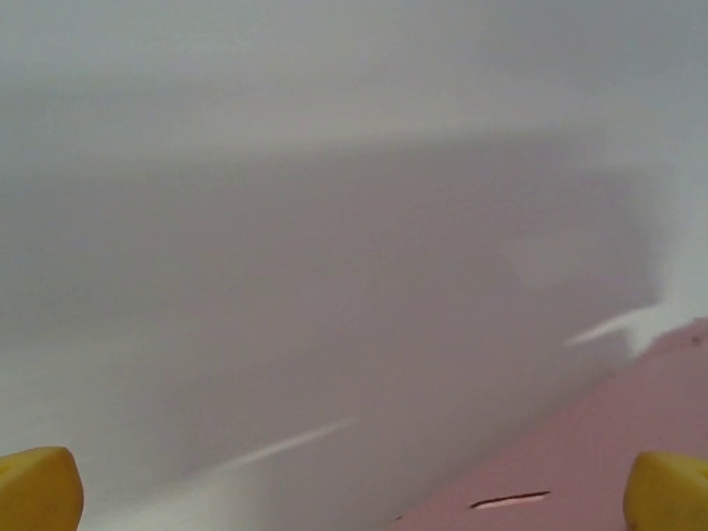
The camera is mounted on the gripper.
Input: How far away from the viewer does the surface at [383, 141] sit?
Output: 10.9 in.
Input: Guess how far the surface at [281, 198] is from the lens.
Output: 9.6 in.
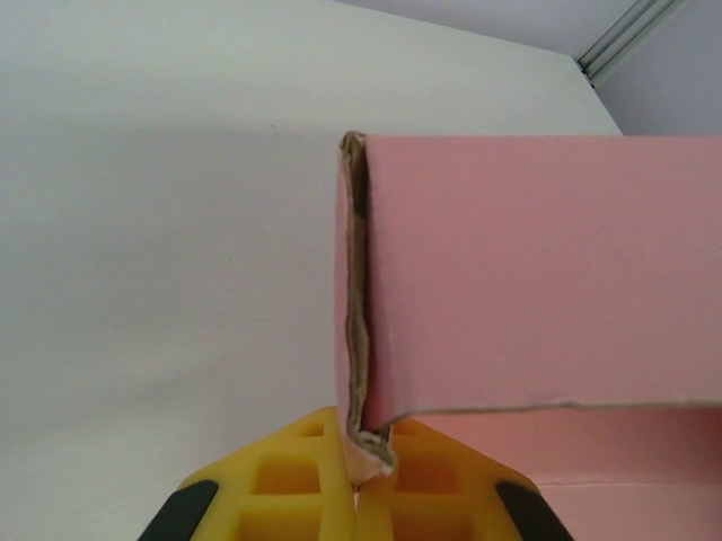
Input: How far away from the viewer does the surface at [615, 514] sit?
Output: 6.1 in.
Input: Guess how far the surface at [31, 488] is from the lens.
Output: 7.0 in.
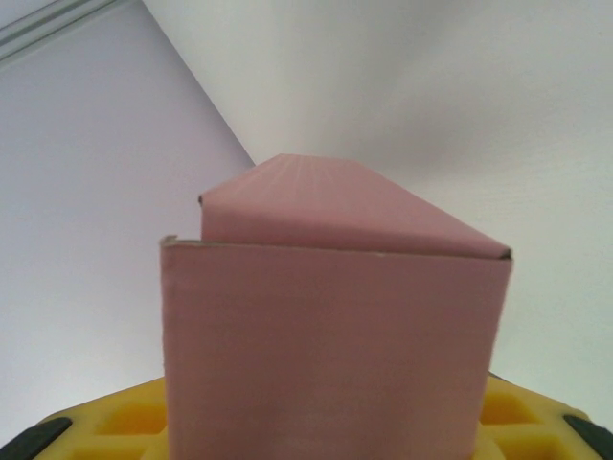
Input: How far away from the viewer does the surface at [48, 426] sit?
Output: 2.4 in.
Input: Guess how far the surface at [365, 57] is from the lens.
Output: 9.2 in.
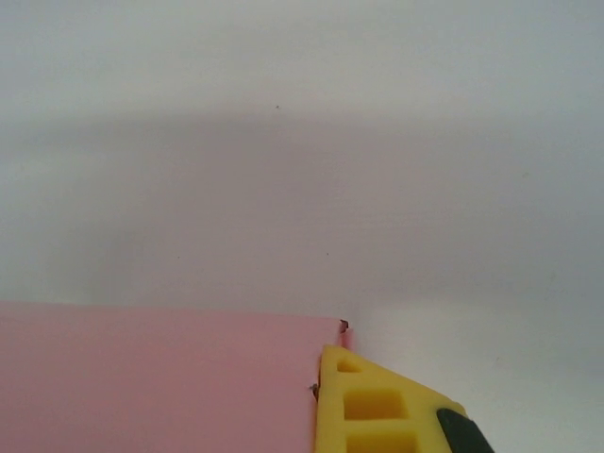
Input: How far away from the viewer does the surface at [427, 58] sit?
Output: 9.6 in.
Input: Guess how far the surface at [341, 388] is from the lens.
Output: 2.8 in.
